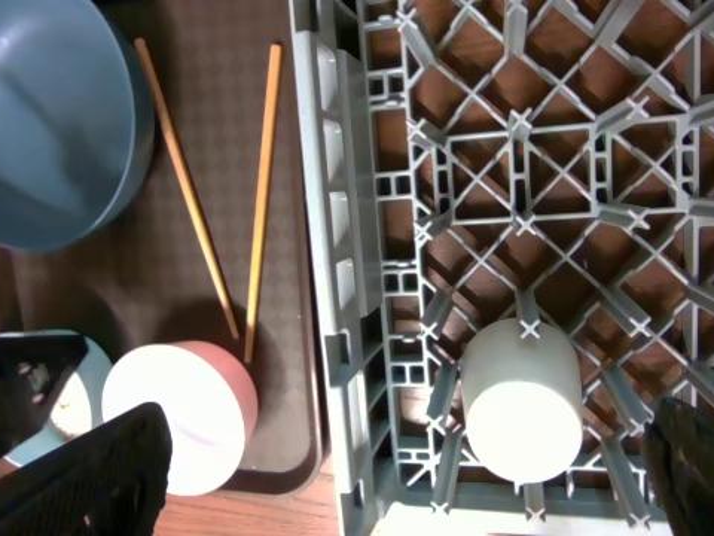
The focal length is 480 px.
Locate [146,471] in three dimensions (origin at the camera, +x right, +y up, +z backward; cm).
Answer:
(-3.8, -3.7, -9.1)

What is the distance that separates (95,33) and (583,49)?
0.353 m

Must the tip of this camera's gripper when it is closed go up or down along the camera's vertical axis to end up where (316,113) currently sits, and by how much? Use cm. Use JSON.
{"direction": "up", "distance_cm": 11.5}

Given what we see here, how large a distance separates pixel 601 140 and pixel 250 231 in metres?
0.259

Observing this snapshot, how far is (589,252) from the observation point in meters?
0.309

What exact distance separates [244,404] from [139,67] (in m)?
0.257

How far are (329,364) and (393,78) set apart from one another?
7.64 inches

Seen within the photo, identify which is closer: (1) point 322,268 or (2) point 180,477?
(1) point 322,268

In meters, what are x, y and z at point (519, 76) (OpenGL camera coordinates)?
(0.107, 0.125, -0.307)

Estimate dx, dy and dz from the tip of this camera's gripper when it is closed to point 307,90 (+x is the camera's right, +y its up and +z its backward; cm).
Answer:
(-3.4, 12.6, -15.7)

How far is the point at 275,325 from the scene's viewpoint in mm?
389

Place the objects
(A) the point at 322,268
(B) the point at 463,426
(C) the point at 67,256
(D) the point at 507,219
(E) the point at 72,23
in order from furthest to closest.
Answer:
1. (C) the point at 67,256
2. (E) the point at 72,23
3. (B) the point at 463,426
4. (D) the point at 507,219
5. (A) the point at 322,268

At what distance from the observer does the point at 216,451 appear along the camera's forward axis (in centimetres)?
39.5

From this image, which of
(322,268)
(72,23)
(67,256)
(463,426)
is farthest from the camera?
(67,256)

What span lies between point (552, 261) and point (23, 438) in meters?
0.354

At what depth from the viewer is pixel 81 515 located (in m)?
0.076

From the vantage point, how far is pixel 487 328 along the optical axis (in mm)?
307

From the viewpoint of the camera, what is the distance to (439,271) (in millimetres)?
346

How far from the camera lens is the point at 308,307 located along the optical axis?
1.235 feet

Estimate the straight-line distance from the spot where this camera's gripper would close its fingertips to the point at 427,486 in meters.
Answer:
0.302

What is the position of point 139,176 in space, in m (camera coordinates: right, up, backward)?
(-0.161, 0.068, -0.374)

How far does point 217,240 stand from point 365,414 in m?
0.183

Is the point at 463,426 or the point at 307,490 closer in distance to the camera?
the point at 463,426

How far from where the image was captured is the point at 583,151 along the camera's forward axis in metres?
0.294

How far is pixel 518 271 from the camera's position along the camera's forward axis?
328mm

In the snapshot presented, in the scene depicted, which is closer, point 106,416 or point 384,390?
point 384,390

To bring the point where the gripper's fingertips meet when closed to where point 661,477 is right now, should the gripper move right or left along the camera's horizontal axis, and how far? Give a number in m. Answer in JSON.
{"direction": "right", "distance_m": 0.049}
